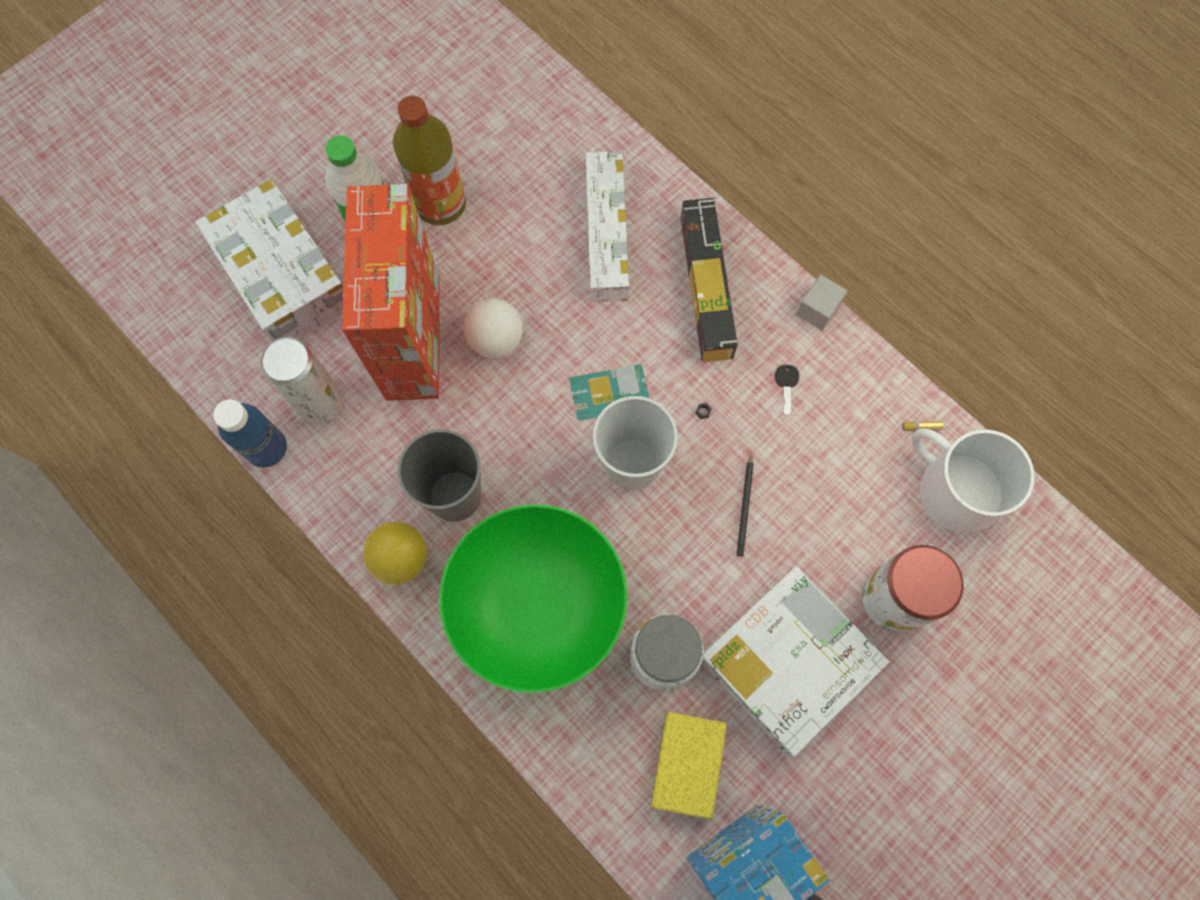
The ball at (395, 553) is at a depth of 103 centimeters.
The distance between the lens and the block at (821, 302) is 114 centimeters.
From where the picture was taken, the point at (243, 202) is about 116 centimeters away.
